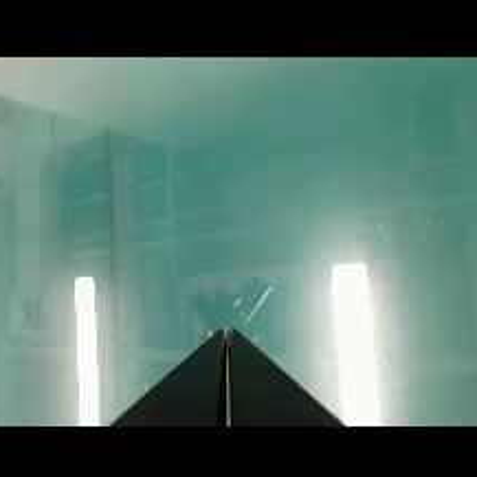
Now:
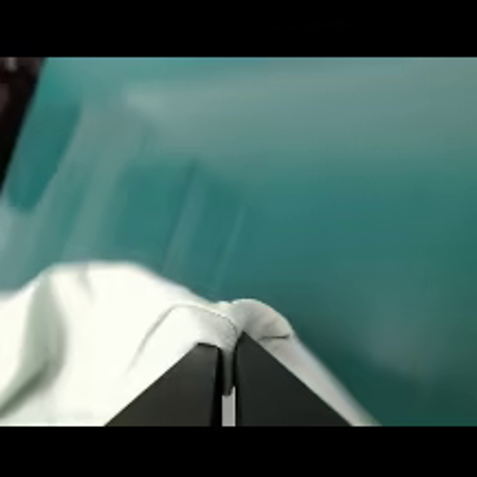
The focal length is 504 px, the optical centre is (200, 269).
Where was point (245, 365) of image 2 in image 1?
on the gripper
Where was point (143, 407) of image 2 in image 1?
on the gripper
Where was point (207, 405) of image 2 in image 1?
on the gripper
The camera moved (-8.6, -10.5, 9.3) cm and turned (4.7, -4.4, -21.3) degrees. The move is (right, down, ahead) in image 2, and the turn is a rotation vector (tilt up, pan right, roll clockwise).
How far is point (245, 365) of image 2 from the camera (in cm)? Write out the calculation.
In image 1: it moves with the camera, so can't triangulate
Depth ≈ 14.0 cm
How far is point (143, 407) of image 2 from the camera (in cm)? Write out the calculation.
In image 1: it moves with the camera, so can't triangulate
Depth ≈ 11.0 cm
